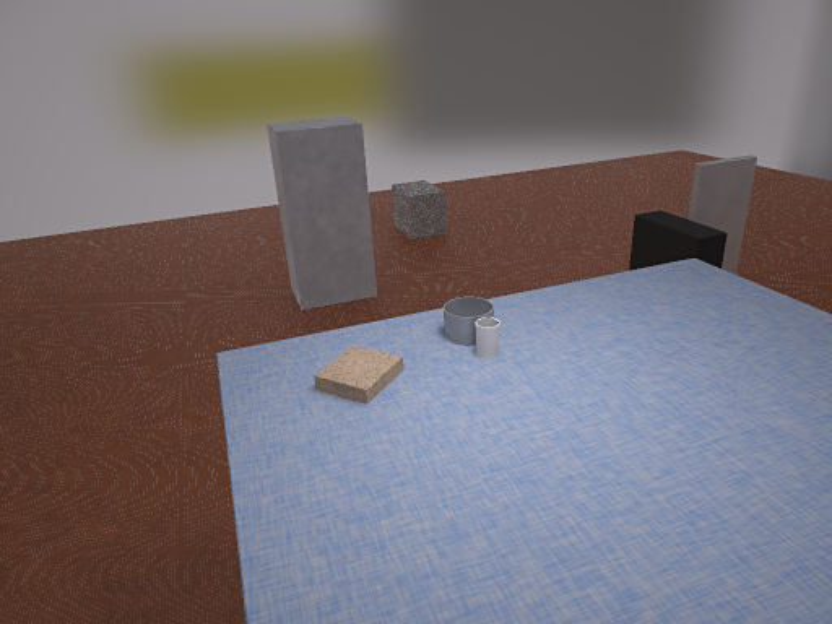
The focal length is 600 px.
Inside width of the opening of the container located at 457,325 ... 8.5 centimeters
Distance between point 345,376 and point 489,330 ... 24.7 centimeters
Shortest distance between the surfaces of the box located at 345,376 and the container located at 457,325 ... 12.0 centimeters
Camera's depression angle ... 25°
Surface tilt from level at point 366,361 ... 0°
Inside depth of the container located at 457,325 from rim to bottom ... 5.3 centimeters
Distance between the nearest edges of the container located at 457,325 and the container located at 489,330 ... 1.4 centimeters
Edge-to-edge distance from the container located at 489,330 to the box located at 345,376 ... 13.0 centimeters
